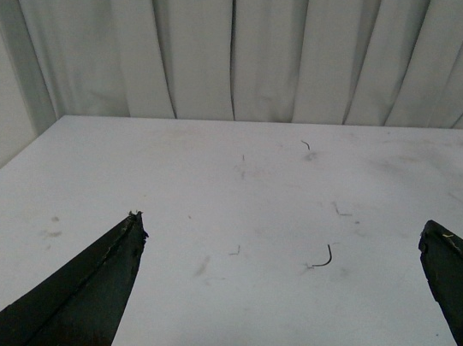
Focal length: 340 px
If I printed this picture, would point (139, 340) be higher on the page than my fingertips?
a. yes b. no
b. no

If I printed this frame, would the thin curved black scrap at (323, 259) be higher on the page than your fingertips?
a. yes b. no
b. no

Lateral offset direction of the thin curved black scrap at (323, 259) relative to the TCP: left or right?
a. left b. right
b. right

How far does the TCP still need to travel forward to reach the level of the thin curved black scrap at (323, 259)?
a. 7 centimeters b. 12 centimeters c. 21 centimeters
c. 21 centimeters

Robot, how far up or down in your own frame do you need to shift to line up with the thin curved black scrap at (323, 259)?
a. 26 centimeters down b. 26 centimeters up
a. 26 centimeters down

